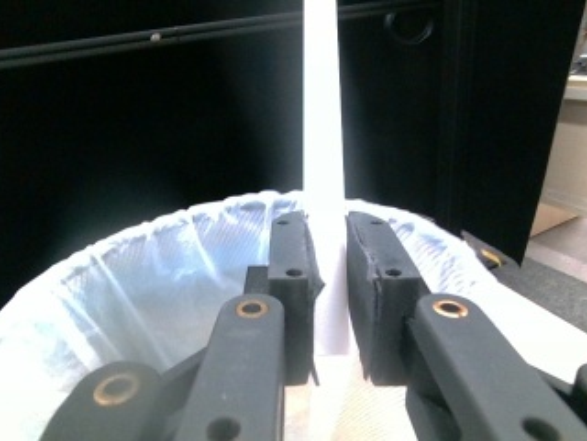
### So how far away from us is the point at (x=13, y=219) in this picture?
111.1 centimetres

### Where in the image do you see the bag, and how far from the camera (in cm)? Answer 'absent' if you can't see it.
(x=132, y=285), 27.0 centimetres

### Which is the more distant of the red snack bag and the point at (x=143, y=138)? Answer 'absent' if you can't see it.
absent

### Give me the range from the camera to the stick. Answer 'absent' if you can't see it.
11.4 centimetres

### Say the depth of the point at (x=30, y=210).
112.2 centimetres

